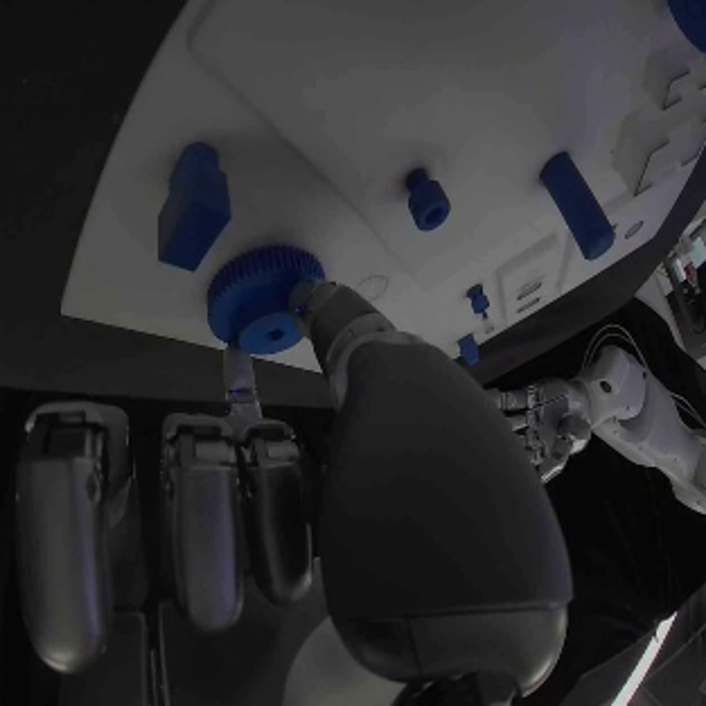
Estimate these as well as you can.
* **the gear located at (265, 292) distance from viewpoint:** 13.0 cm
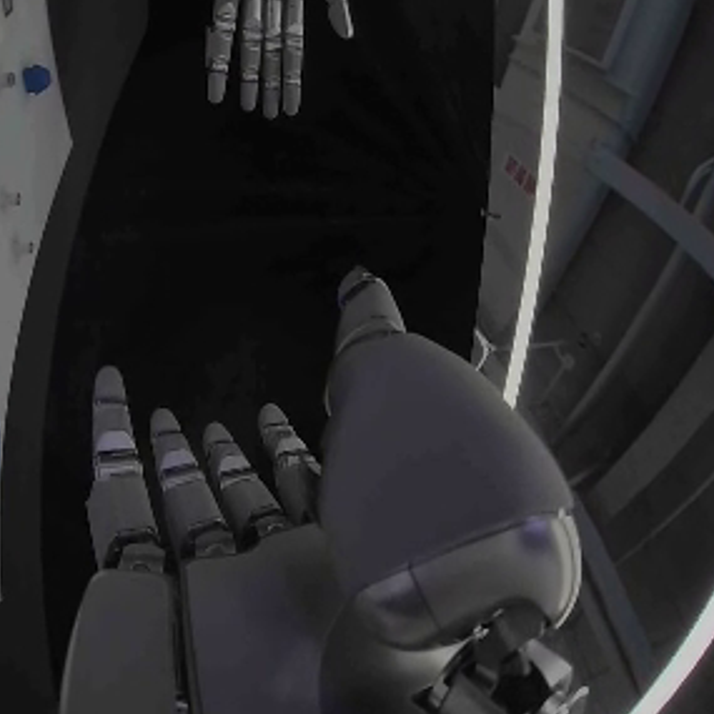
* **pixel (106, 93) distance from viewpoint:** 35.8 cm
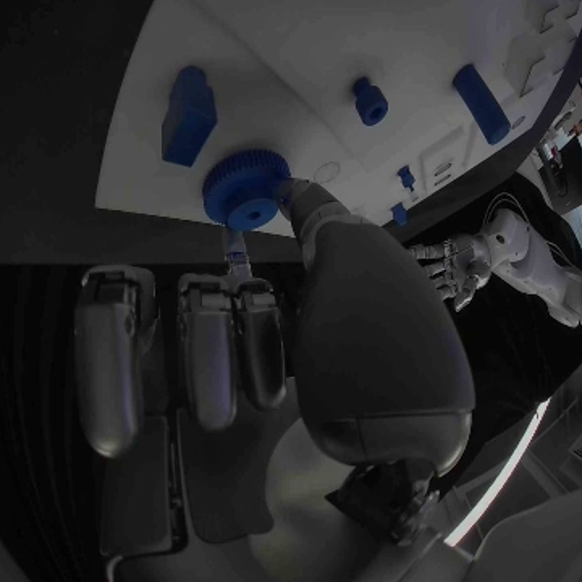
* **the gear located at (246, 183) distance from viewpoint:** 11.9 cm
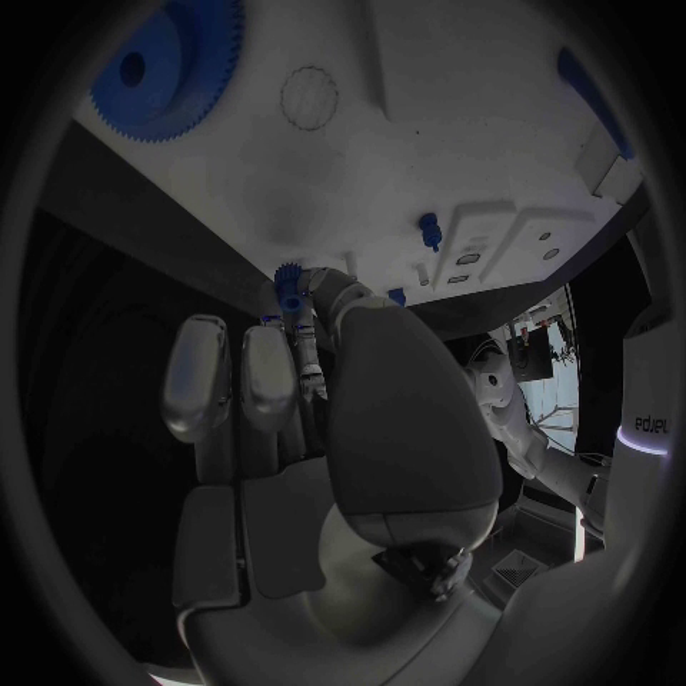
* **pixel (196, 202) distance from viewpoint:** 8.1 cm
